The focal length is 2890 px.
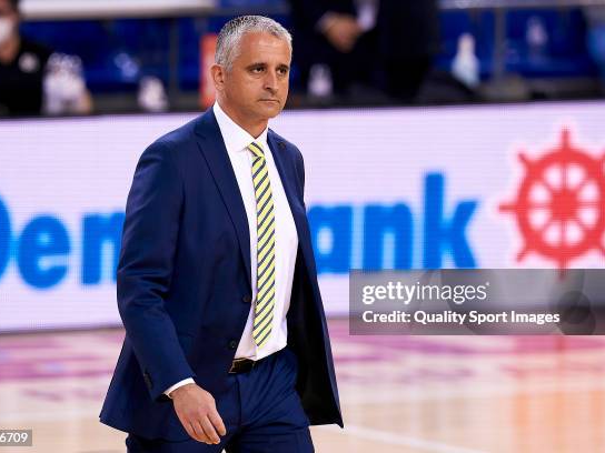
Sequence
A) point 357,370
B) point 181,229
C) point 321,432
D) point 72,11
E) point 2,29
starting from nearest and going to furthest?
point 181,229 → point 321,432 → point 357,370 → point 2,29 → point 72,11

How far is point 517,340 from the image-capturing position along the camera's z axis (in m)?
17.4

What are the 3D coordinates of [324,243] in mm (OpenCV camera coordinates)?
(121, 96, 16079)

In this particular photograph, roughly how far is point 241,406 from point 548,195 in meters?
9.16

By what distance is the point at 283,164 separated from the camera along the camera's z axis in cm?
757

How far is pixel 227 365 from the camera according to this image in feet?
23.5

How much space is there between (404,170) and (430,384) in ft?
7.00

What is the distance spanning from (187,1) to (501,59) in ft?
9.16

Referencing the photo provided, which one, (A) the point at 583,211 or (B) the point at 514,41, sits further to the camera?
(B) the point at 514,41

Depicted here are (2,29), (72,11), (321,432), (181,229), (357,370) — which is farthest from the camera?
(72,11)

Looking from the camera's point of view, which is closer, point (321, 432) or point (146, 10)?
point (321, 432)

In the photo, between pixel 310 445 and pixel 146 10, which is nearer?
pixel 310 445

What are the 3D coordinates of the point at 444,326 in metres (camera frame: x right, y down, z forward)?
(0.77, 0.55, 15.72)

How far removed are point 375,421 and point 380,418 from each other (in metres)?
0.13

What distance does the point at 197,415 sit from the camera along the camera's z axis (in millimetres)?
6604

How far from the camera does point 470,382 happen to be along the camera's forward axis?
14.9 metres

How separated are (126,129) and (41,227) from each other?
112 cm

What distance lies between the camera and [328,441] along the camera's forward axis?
500 inches

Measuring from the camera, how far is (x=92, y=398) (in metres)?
14.3

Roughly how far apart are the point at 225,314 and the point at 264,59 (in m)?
0.64

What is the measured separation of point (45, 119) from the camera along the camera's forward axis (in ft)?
53.9

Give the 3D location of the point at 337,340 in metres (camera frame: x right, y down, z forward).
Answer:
(0.21, 0.67, 17.05)

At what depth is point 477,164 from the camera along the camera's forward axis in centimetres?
1655
